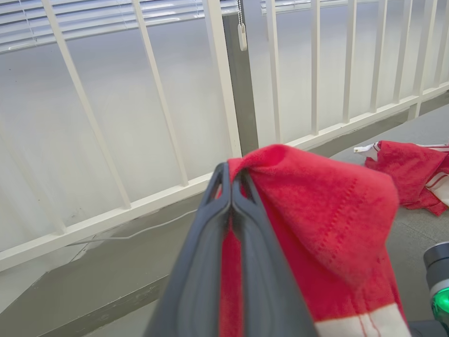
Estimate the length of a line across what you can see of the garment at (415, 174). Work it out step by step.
Real size ≈ 12.5 cm
Endpoints: (414, 144), (417, 208)
Size in the image = √((417 − 414)² + (208 − 144)²) = 64 px
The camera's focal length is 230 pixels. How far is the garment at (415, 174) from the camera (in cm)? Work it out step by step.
Distance = focal length × real size ÷ size in the image = 230 × 12.5 ÷ 64 = 44.9 cm
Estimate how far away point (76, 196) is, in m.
0.900
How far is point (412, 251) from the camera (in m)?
0.423
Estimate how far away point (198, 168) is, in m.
1.107
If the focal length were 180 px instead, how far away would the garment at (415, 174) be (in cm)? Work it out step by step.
Distance = focal length × real size ÷ size in the image = 180 × 12.5 ÷ 64 = 35.2 cm
